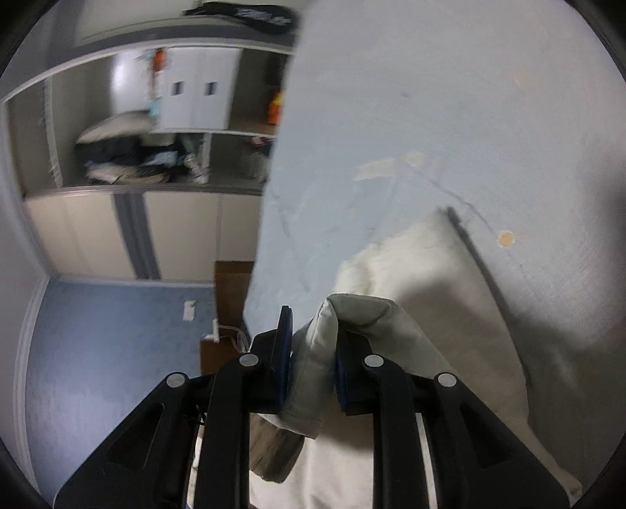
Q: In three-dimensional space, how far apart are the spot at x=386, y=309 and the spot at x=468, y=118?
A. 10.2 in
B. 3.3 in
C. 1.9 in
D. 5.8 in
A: D. 5.8 in
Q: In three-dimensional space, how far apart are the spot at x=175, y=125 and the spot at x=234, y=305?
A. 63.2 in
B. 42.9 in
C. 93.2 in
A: B. 42.9 in
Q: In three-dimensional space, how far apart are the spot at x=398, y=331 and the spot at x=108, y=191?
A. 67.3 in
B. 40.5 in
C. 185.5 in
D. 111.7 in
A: A. 67.3 in
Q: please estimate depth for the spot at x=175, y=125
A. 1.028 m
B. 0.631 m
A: A. 1.028 m
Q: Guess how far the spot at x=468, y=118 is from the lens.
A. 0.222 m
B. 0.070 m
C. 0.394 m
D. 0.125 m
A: D. 0.125 m
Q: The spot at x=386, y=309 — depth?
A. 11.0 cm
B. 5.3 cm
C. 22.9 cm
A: A. 11.0 cm
